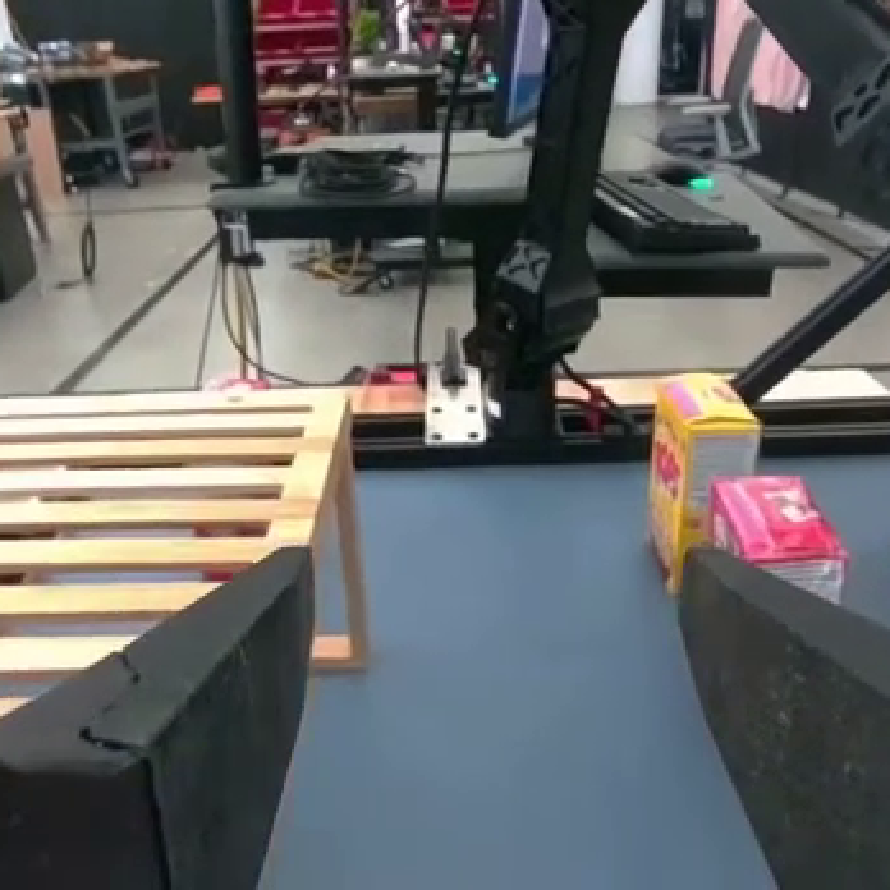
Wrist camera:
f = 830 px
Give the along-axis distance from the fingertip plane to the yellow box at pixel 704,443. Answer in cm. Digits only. 35.0
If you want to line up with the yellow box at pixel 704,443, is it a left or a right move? right
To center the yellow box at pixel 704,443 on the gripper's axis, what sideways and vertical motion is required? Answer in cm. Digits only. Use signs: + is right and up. [15.0, -11.0]
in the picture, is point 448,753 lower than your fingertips yes
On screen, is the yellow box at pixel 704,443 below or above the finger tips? above
